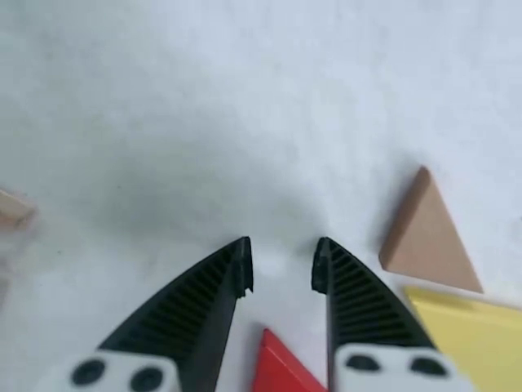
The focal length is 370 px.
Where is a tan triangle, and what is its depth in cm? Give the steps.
Pixel: (424, 233)
Endpoints: (379, 262), (455, 228)
Size in the image = √((455 - 379)² + (262 - 228)²) = 83 px
Actual size ≈ 2.5 cm
Depth = focal length × actual size / size in the image = 370 × 2.5 / 83 = 11.1 cm
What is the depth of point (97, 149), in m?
0.11
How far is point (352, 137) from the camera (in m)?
0.10
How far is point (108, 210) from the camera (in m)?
0.12
